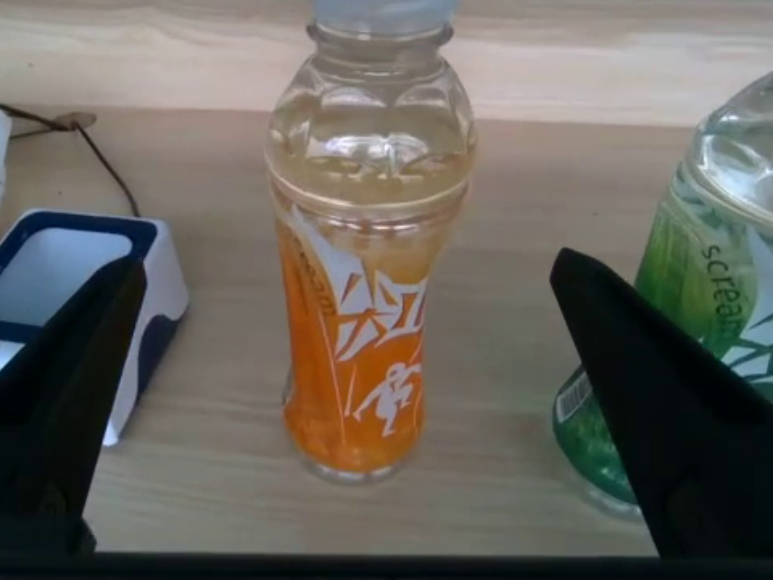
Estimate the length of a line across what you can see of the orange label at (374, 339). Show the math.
Actual span ≈ 4.9 cm
Edge pixels: (290, 339), (421, 339)
Span in pixels = 421 - 290 = 131 px
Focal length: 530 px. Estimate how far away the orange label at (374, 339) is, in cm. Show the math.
Depth = focal length * actual span / span in pixels = 530 * 4.9 / 131 = 19.8 cm
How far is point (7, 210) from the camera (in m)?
0.457
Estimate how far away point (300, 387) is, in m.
0.221
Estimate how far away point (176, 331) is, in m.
0.349
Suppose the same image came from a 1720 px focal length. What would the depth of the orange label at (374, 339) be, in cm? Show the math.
Depth = focal length * actual span / span in pixels = 1720 * 4.9 / 131 = 64.3 cm
